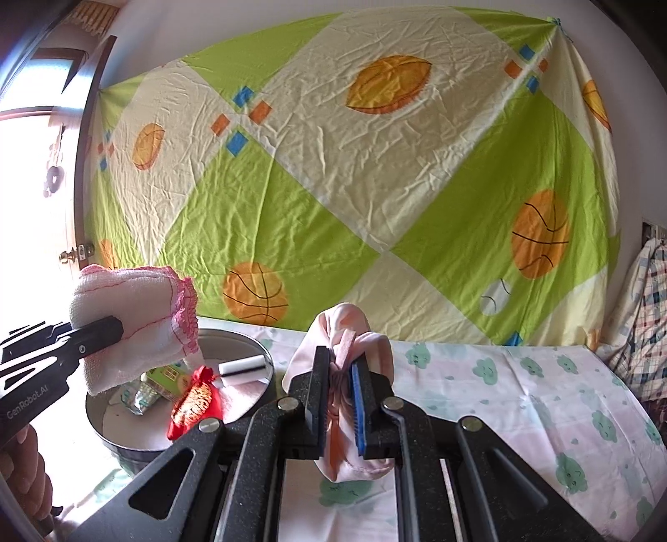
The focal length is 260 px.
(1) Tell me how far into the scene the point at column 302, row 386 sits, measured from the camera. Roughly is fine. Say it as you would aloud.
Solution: ninety-one millimetres
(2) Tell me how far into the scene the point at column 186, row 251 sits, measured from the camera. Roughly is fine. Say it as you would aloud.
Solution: four hundred eighty-eight millimetres
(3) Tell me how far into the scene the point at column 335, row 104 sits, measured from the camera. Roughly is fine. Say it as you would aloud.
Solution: three hundred forty-four millimetres
